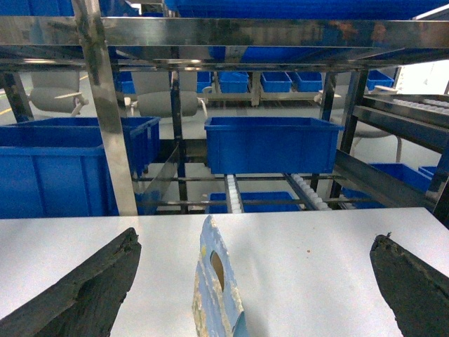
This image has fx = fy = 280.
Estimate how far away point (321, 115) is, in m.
1.172
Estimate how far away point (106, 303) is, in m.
0.078
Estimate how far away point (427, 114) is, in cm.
80.4
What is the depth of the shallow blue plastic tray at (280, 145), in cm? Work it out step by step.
Physical size ≈ 43.7 cm
Opposite edges: (207, 145), (335, 145)
Apparent size = 335 − 207 = 128 px
Distance = focal length × physical size / apparent size = 280 × 43.7 / 128 = 95.6 cm
